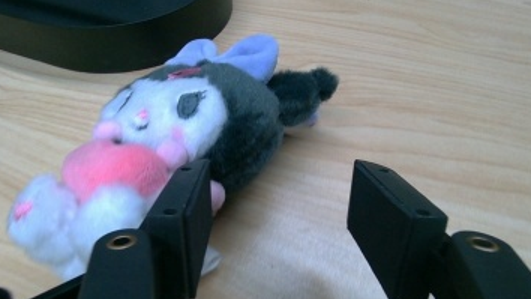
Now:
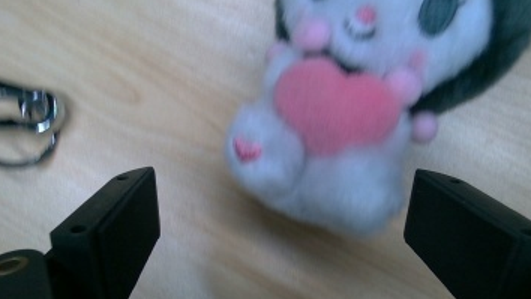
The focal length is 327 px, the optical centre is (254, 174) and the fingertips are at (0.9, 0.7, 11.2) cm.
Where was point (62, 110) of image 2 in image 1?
out of view
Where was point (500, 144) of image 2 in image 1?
[316, 229]
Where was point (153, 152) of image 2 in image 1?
out of view
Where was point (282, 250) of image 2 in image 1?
out of view
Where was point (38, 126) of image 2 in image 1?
out of view
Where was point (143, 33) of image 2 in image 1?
[13, 164]
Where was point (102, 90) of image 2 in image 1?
out of view
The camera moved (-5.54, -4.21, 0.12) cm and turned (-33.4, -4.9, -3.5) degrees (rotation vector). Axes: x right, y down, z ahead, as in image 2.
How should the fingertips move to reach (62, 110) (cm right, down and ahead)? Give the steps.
Same point in image 1: out of view, so can't triangulate
Depth by eye ≈ 13.2 cm
Right of the camera = (x − centre x) × depth ÷ focal length = (62 − 254) × 13.2 ÷ 327 = -7.8 cm
Down from the camera = (y − centre y) × depth ÷ focal length = (110 − 174) × 13.2 ÷ 327 = -2.6 cm
Offset = (right, down, depth) − fingertips = (-7.8, -2.6, 13.2) − (0.9, 0.7, 11.2) = (-8.7, -3.3, 2.0) cm
Between the fingers? no
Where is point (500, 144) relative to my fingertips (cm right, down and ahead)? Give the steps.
Same point in image 1: (316, 229)
Lens distortion: small
With the camera's turn undone = (316, 229) rotated by (33.4, 4.9, 3.5) degrees = (355, 34)
Shift in x = 355 − 500 = -145 px
Pixels from centre = 355 − 254 = 101 px
Depth = (focal length × move right − pixels from centre × move ahead) ÷ shift = (327 × (-5.54) − 101 × 0.12) ÷ (-145) = (-1811.58 − 12.12) ÷ (-145) = -1823.7 ÷ (-145) = 12.6 cm
Right of the camera = (x − centre x) × depth ÷ focal length = (500 − 254) × 12.6 ÷ 327 = 9.5 cm
Down from the camera = (y − centre y) × depth ÷ focal length = (144 − 174) × 12.6 ÷ 327 = -1.2 cm
Offset = (right, down, depth) − fingertips = (9.5, -1.2, 12.6) − (0.9, 0.7, 11.2) = (8.6, -1.9, 1.4) cm
Between the fingers? no
